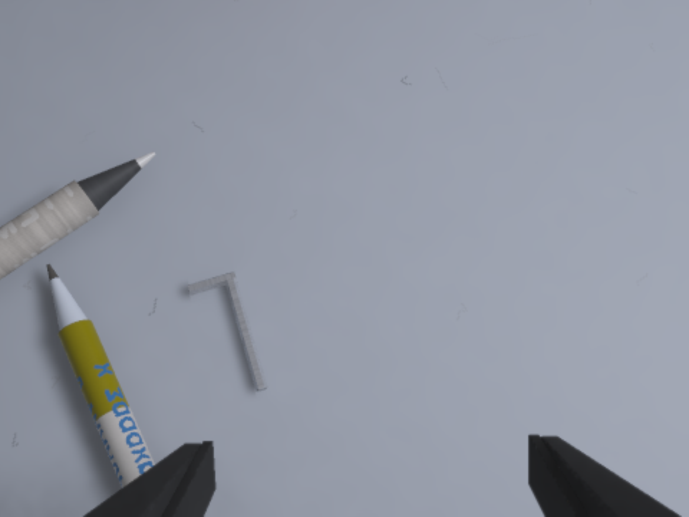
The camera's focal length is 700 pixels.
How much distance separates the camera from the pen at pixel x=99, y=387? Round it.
about 21 centimeters
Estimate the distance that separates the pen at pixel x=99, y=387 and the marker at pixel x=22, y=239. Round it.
about 6 centimeters
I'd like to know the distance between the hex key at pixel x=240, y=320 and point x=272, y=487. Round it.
about 5 centimeters
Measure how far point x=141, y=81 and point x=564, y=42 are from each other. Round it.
about 17 centimeters
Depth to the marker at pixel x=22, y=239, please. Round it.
about 22 centimeters
